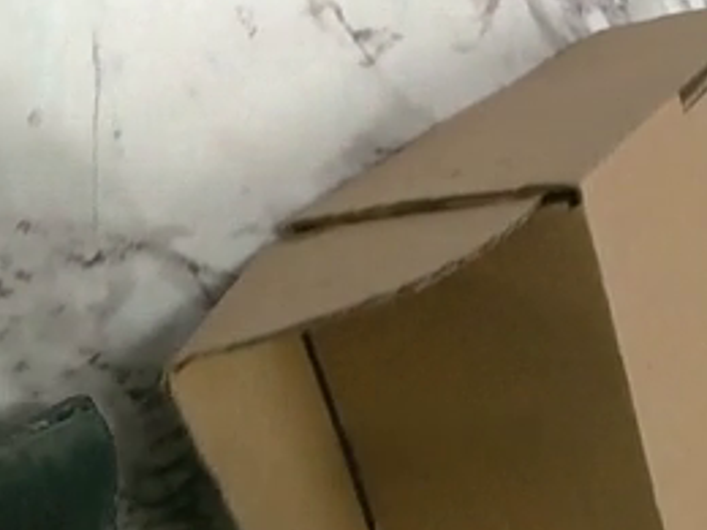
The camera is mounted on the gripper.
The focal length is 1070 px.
* **the spot at pixel x=227, y=343 camera depth (cm):** 14.8
* **the spot at pixel x=455, y=351 depth value (cm):** 18.6
* **the spot at pixel x=409, y=351 / the spot at pixel x=4, y=12 distance (cm):** 8.5
* **the spot at pixel x=346, y=115 depth from viewpoint (cm):** 22.8
* **the spot at pixel x=25, y=82 or the spot at pixel x=409, y=351 nearer camera:** spot at pixel x=25, y=82
* **camera depth of the spot at pixel x=4, y=12 (cm):** 16.1
* **depth at the spot at pixel x=545, y=351 (cm):** 17.8
* **straight-line distance the spot at pixel x=455, y=351 to the spot at pixel x=227, y=343 (cm):** 5.2
